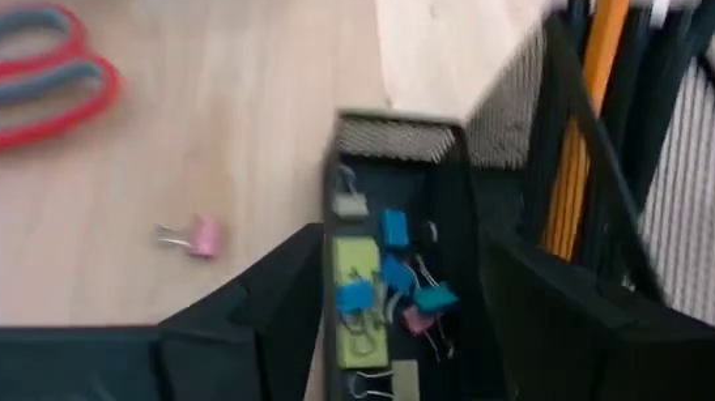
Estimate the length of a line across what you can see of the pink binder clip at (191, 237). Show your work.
Actual span ~ 2.4 cm
Opposite edges: (157, 237), (221, 237)
Span in the image = 221 - 157 = 64 px
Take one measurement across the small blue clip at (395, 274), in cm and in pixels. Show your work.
Actual span ~ 1.4 cm
Opposite edges: (382, 266), (411, 285)
Span in the image = sqrt((411 - 382)**2 + (285 - 266)**2) = 35 px
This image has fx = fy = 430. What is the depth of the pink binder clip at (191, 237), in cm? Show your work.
Depth = focal length * actual span / span in the image = 430 * 2.4 / 64 = 16.1 cm
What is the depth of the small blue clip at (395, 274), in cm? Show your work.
Depth = focal length * actual span / span in the image = 430 * 1.4 / 35 = 17.2 cm
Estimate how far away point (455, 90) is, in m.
0.238
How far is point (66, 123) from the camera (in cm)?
16.6
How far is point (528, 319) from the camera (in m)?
0.080
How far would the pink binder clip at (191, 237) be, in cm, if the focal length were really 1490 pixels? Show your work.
Depth = focal length * actual span / span in the image = 1490 * 2.4 / 64 = 55.9 cm
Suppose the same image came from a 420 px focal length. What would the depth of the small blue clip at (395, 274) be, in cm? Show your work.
Depth = focal length * actual span / span in the image = 420 * 1.4 / 35 = 16.8 cm
